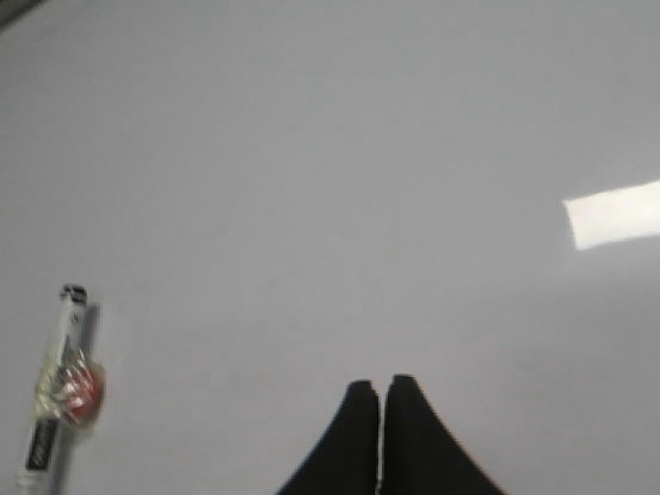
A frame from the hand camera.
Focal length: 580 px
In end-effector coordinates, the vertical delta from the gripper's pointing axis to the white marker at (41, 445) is 15.0 cm down.
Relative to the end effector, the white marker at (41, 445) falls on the left.
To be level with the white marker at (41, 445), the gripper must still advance 19.0 cm.
